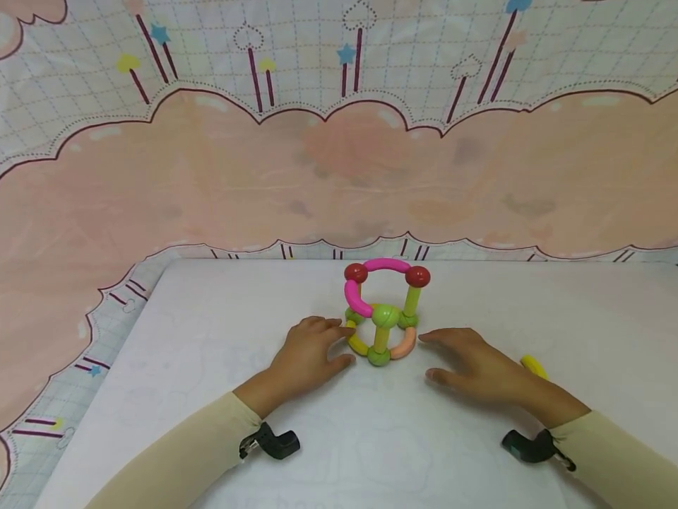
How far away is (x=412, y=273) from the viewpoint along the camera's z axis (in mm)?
484

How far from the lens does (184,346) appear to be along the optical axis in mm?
561

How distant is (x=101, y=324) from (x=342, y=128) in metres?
0.517

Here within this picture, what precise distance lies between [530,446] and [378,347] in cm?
21.4

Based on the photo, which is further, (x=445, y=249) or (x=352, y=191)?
(x=445, y=249)

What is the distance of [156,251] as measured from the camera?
2.067 feet

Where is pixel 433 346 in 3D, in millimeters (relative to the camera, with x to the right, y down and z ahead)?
(150, 162, 553)

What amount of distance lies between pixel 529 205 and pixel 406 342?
0.309 m

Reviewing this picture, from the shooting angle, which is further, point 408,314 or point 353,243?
point 353,243

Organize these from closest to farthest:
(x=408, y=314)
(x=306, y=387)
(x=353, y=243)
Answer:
(x=306, y=387) < (x=408, y=314) < (x=353, y=243)

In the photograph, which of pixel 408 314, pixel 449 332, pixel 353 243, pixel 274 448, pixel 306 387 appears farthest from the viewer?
pixel 353 243

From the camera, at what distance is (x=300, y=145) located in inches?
18.45

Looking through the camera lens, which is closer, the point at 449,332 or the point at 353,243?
the point at 449,332

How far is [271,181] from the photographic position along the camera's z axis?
52.6cm

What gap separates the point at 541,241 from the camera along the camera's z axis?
2.077 feet

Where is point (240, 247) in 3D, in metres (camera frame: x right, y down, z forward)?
(-0.201, -0.016, 0.677)

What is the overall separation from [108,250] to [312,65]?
443mm

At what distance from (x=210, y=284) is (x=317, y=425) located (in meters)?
0.357

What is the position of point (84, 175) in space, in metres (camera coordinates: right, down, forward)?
(-0.348, -0.120, 0.438)

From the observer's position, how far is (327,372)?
1.568 feet

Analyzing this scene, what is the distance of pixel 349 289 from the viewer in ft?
1.561

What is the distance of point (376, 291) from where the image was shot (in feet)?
2.549

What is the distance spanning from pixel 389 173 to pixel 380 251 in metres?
0.206
